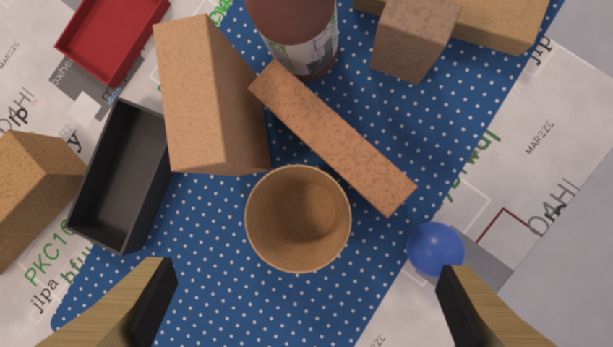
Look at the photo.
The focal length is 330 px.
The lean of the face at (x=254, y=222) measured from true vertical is 8°.
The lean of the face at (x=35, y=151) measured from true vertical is 0°.
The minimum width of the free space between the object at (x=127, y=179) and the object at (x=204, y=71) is 3.3 cm.
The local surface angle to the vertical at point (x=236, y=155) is 0°.
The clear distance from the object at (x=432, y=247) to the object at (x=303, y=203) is 5.0 cm.
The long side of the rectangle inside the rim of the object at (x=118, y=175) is 11.1 cm.
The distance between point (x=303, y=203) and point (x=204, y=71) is 13.4 cm.
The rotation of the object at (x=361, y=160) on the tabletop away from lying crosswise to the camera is 43°.
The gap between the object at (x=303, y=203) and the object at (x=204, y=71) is 1.1 cm.
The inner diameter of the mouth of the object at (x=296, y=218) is 6.6 cm.
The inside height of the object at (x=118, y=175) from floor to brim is 2.5 cm.
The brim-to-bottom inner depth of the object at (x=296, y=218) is 6.2 cm.
